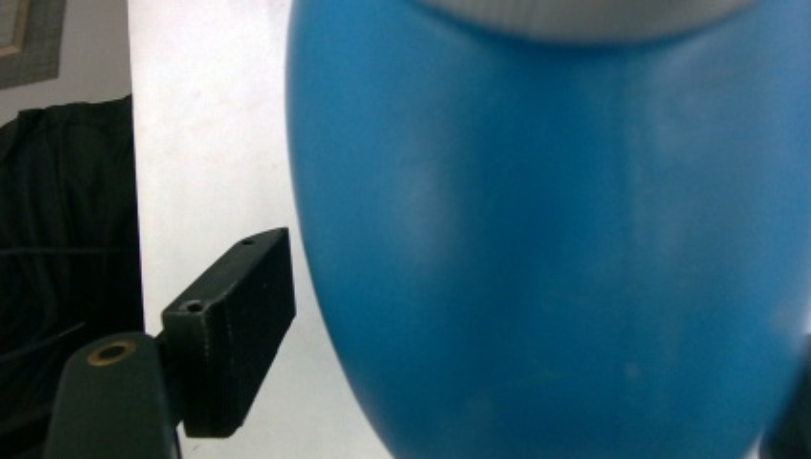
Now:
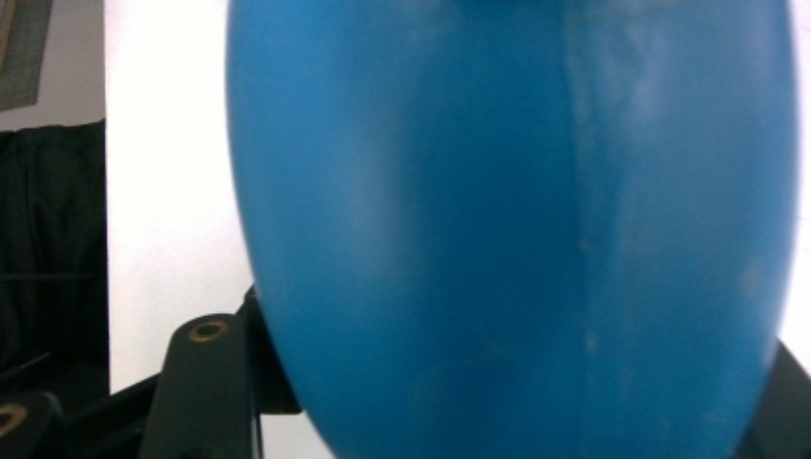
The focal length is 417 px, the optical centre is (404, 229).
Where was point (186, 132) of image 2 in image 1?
[211, 113]
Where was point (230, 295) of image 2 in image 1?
hidden
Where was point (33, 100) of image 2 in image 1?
[55, 73]
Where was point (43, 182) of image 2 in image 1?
[72, 159]
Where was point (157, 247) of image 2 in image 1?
[186, 226]
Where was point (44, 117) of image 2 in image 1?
[66, 91]
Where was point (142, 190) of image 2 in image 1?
[170, 170]
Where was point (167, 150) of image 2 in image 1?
[193, 130]
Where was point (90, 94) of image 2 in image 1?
[110, 68]
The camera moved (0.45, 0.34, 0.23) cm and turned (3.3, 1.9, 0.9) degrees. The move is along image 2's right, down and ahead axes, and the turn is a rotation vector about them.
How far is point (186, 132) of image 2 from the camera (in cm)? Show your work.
In image 1: (211, 113)
Lens distortion: small
With the camera's turn undone = (211, 113) rotated by (-3.3, -1.9, -0.9) degrees = (195, 140)
Parallax in x = 195 - 186 = 9 px, too small to triangulate
Depth by eye ~ 23.8 cm
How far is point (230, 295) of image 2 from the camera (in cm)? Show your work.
In image 1: hidden, so can't triangulate
Depth by eye ~ 19.7 cm
